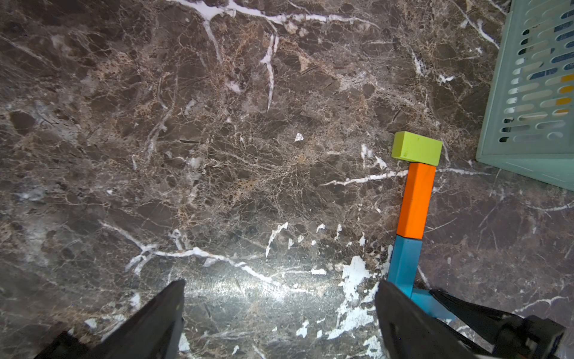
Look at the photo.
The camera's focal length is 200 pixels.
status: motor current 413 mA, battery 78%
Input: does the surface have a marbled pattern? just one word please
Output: yes
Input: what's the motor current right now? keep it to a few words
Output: 413 mA
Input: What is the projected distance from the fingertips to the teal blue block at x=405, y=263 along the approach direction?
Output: 121 mm.
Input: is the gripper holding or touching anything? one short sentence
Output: it seems to be touching a blue block near the bottom of the photo.
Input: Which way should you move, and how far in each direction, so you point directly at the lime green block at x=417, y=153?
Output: 169 mm to the right and 4 mm up.
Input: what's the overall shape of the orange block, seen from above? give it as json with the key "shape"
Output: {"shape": "rectangular"}
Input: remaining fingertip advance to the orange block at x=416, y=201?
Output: 152 mm.
